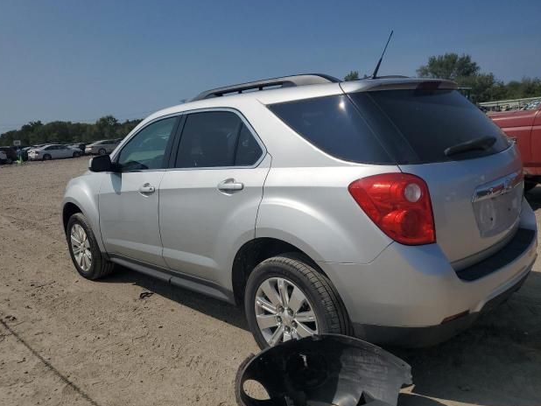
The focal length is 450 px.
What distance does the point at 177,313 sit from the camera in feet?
13.3

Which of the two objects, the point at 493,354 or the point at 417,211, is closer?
the point at 417,211

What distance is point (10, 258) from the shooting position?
20.3 ft

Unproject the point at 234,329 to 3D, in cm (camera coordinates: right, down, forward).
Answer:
(-29, 103, 366)

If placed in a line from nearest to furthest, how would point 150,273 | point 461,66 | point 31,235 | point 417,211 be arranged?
1. point 417,211
2. point 150,273
3. point 31,235
4. point 461,66

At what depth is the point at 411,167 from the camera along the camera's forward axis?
7.83 ft

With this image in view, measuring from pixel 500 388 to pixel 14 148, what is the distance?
53.9m

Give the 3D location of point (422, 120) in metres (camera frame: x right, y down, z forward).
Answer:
(0.91, -0.49, 2.69)

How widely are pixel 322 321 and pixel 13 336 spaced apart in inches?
108

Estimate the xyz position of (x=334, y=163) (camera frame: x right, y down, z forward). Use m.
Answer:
(0.36, -0.23, 2.56)

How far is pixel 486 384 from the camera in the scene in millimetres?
2691

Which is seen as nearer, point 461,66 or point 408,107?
point 408,107

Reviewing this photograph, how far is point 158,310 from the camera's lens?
4.15m

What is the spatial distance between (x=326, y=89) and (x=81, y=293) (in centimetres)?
340

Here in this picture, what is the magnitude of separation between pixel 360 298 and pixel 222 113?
1.74 meters

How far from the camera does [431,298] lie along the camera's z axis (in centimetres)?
229

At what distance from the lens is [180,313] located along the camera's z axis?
13.2 ft

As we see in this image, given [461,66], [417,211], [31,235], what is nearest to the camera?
[417,211]

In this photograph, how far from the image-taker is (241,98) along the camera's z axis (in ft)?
10.7

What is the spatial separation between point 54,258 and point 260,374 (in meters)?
4.52

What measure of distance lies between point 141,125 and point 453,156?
285 centimetres

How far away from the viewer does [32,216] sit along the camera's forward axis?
31.0 feet

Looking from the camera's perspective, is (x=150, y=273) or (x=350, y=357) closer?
(x=350, y=357)
